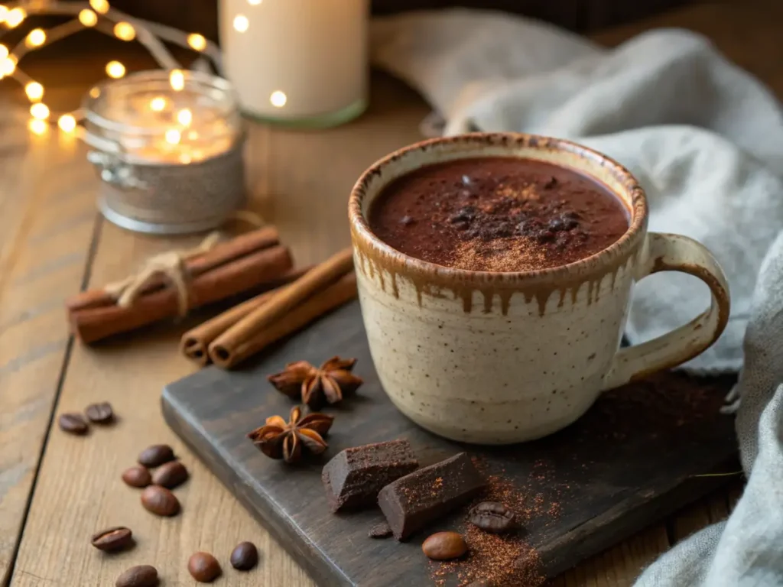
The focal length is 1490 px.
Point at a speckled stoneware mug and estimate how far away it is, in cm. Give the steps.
Pixel: (518, 316)
Opposite edges: (364, 319), (727, 296)
Apparent size = √((727 − 364)² + (319 − 296)²) = 364 px
Actual size ≈ 11.3 cm
Depth = focal length × actual size ÷ apparent size = 1490 × 11.3 ÷ 364 = 46.3 cm
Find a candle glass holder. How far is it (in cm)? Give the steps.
Pixel: (167, 150)
Opposite edges: (125, 77), (210, 228)
Apparent size = √((210 − 125)² + (228 − 77)²) = 173 px
Actual size ≈ 7.0 cm
Depth = focal length × actual size ÷ apparent size = 1490 × 7.0 ÷ 173 = 60.3 cm
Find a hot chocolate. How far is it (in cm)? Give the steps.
Pixel: (497, 214)
Opposite edges: (370, 211), (626, 216)
Apparent size = √((626 − 370)² + (216 − 211)²) = 256 px
Actual size ≈ 8.2 cm
Depth = focal length × actual size ÷ apparent size = 1490 × 8.2 ÷ 256 = 47.7 cm
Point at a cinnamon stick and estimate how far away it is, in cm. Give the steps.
Pixel: (197, 295)
Opposite edges: (73, 332), (290, 257)
Apparent size = √((290 − 73)² + (332 − 257)²) = 230 px
Actual size ≈ 8.4 cm
Depth = focal length × actual size ÷ apparent size = 1490 × 8.4 ÷ 230 = 54.4 cm
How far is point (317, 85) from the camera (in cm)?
67.2
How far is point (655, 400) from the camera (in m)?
0.497
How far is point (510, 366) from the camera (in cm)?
45.5
